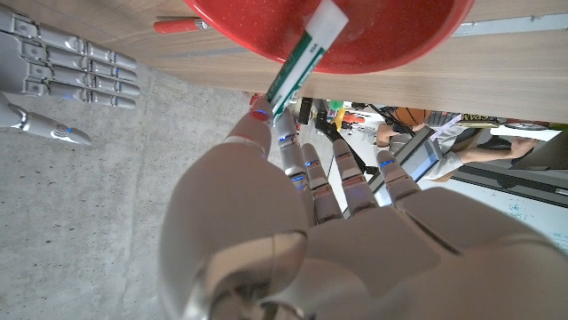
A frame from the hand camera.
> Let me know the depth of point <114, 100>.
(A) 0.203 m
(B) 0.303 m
(B)
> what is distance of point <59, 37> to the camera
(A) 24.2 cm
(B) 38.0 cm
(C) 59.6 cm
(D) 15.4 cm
(A)
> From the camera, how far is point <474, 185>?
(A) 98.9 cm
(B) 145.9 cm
(B)
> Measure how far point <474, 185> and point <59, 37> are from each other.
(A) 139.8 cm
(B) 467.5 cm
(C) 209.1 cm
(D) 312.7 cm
(C)
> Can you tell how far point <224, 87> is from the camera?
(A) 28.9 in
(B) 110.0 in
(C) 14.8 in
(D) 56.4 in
(A)
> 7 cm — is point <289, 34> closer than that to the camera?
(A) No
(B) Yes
(A)
